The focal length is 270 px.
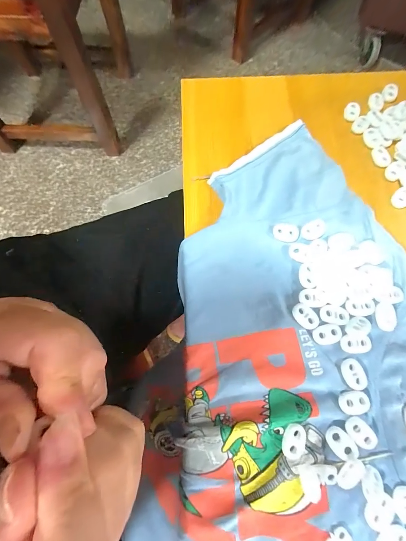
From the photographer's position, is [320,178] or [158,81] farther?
[158,81]

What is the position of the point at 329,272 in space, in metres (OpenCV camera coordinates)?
(0.106, 0.002, 0.226)

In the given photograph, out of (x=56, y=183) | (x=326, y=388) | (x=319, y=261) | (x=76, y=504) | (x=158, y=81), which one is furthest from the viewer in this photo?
(x=158, y=81)

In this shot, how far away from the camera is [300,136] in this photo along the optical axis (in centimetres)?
26.9

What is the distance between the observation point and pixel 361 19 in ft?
3.579

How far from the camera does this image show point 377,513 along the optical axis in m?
0.174

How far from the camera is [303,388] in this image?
201mm

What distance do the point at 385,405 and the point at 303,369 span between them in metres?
0.063

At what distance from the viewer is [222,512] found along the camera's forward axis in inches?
6.94

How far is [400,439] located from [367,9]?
4.987 ft

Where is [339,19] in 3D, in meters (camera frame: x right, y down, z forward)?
(0.570, -1.050, 1.119)

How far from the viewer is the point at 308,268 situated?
22.7cm

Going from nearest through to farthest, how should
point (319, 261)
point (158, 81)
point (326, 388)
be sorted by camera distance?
point (326, 388) < point (319, 261) < point (158, 81)

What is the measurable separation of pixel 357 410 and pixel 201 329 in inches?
4.97

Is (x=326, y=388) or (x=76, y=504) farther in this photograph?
(x=326, y=388)

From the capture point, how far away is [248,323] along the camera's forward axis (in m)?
0.217

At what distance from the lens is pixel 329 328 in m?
0.212

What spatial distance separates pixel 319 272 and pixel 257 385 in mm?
105

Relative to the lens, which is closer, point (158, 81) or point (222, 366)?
point (222, 366)

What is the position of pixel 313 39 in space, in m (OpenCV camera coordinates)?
(0.483, -1.007, 1.167)

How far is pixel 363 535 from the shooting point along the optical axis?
6.86 inches

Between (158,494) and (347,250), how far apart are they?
25.6cm
